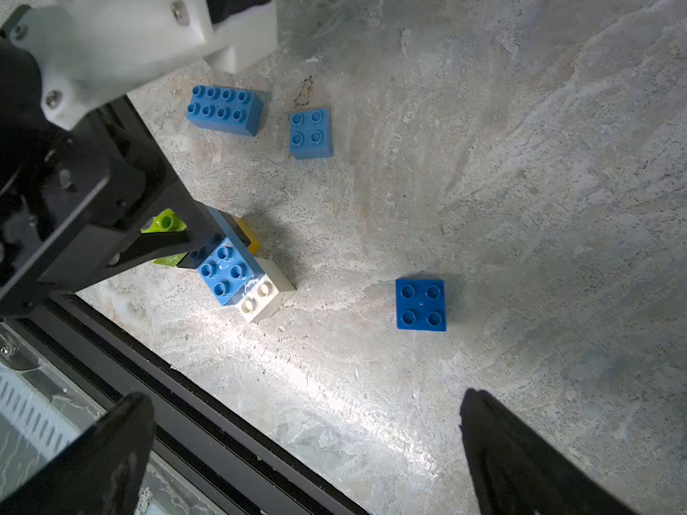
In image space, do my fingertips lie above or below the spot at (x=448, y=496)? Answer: above
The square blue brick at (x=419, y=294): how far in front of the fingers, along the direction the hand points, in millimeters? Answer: 117 millimeters
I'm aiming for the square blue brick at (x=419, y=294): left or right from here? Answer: right
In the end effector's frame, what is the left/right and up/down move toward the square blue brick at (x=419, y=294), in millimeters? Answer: right 80 millimeters; down 52 millimeters
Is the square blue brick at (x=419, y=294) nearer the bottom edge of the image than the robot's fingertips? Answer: no
